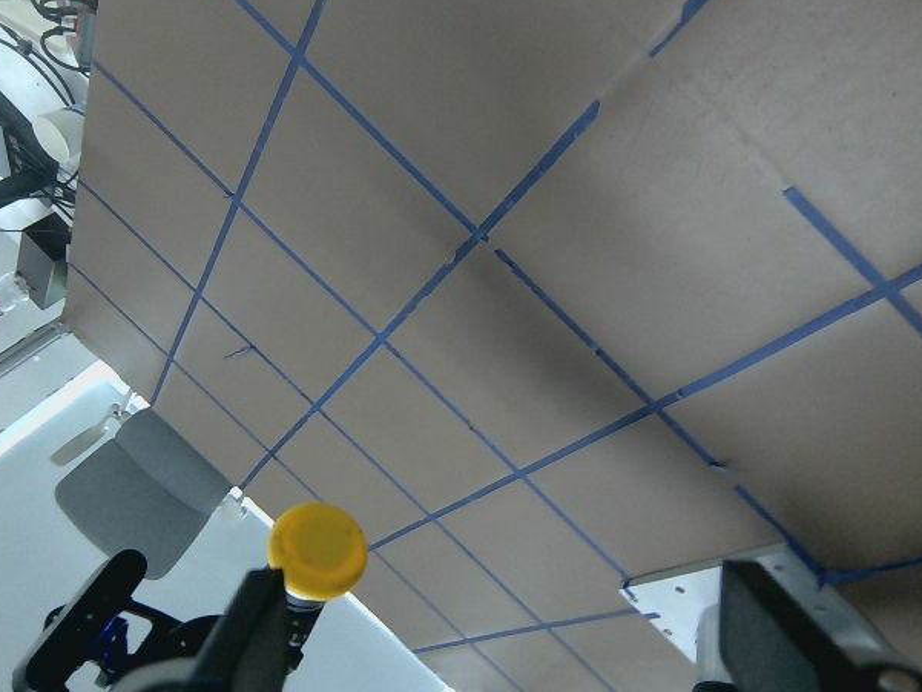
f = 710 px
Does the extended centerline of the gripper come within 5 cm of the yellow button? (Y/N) N
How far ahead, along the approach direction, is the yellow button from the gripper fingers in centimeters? 17.1 cm
